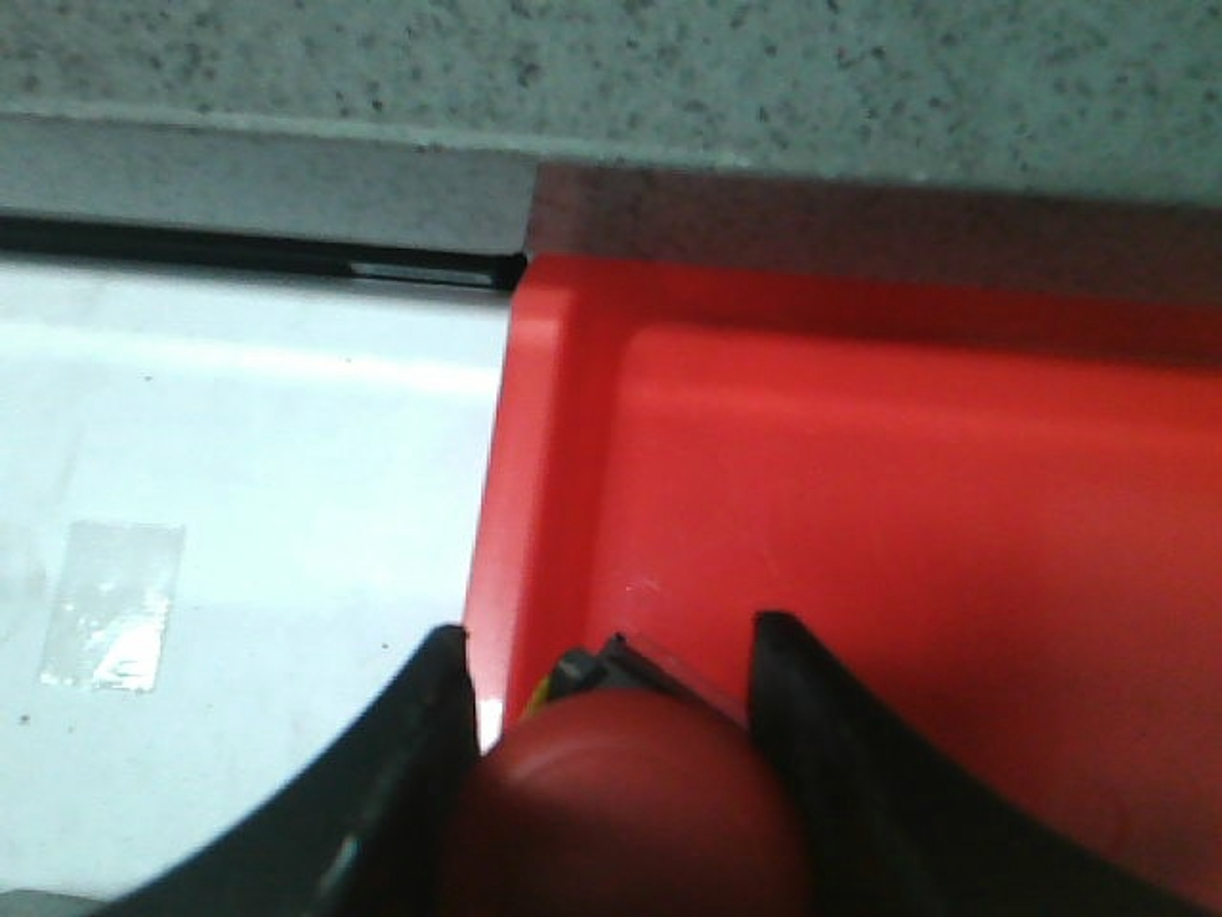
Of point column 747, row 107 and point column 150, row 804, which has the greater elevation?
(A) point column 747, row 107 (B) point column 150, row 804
A
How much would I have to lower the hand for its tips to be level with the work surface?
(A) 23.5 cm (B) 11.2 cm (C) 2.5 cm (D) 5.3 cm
B
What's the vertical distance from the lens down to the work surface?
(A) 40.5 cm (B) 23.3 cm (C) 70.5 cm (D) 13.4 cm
B
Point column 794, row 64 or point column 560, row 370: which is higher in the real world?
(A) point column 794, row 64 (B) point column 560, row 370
A
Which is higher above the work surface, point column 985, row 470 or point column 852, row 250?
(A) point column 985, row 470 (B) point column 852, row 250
B
